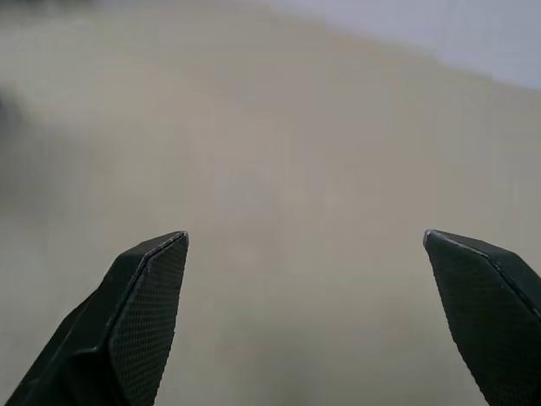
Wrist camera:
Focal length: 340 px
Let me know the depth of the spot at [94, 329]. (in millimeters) 57 mm
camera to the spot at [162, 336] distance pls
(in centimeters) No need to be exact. 8 cm
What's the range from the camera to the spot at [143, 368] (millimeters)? 67 mm
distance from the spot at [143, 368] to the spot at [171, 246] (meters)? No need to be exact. 0.03 m
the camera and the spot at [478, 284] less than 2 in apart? Nope
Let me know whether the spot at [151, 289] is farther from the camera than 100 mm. Nope
